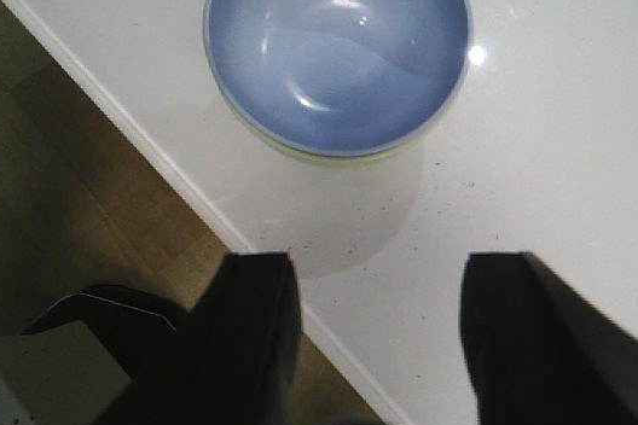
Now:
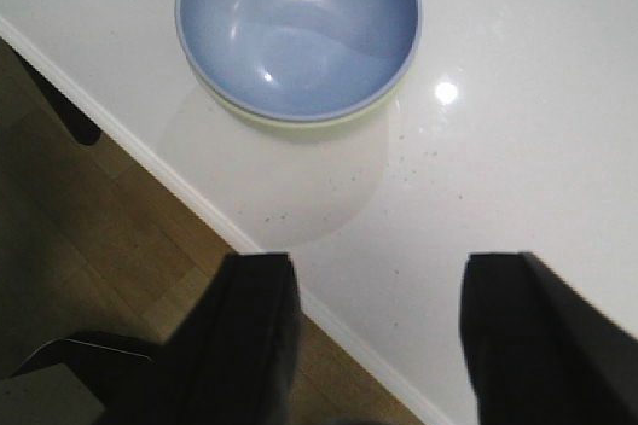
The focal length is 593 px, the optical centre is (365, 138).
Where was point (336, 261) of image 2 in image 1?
[360, 298]
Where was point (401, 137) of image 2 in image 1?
[438, 163]
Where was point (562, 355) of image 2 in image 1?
on the gripper
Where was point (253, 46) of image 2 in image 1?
[284, 55]
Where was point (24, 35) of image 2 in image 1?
[42, 24]
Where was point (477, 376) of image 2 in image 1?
on the gripper
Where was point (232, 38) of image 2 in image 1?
[262, 46]
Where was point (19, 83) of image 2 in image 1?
hidden
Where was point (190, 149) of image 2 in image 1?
[212, 162]
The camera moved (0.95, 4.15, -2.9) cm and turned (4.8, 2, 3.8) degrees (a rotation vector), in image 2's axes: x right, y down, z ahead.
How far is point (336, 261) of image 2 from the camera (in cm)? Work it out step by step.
Same point in image 1: (360, 298)
Lens distortion: small
Corrected for the turn = (360, 298) rotated by (-4.8, -2, -3.8) degrees = (351, 353)
Parallax in y = 353 - 261 = 92 px
Pixels from centre = 353 - 138 = 215 px
Depth = (focal length × move down - pixels from centre × move ahead) / parallax = (593 × 4.15 - 215 × (-2.9)) / 92 = (2460.95 - (-623.5)) / 92 = 3084.45 / 92 = 33.5 cm
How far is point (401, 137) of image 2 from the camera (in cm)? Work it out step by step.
Same point in image 1: (438, 163)
Lens distortion: small
Corrected for the turn = (438, 163) rotated by (-4.8, -2, -3.8) degrees = (421, 209)
Parallax in y = 209 - 137 = 72 px
Pixels from centre = 209 - 138 = 71 px
Depth = (focal length × move down - pixels from centre × move ahead) / parallax = (593 × 4.15 - 71 × (-2.9)) / 72 = (2460.95 - (-205.9)) / 72 = 2666.85 / 72 = 37.0 cm
